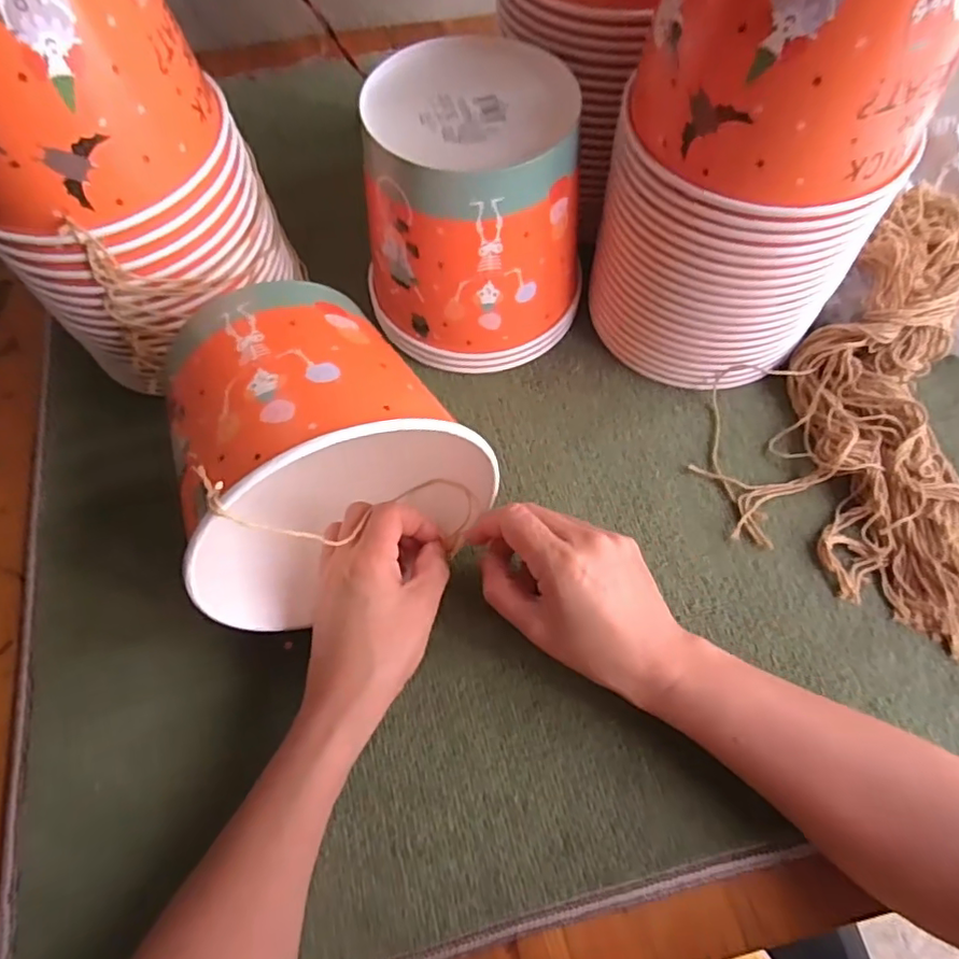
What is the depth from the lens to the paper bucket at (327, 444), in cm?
33.7
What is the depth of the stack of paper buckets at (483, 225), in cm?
42.3
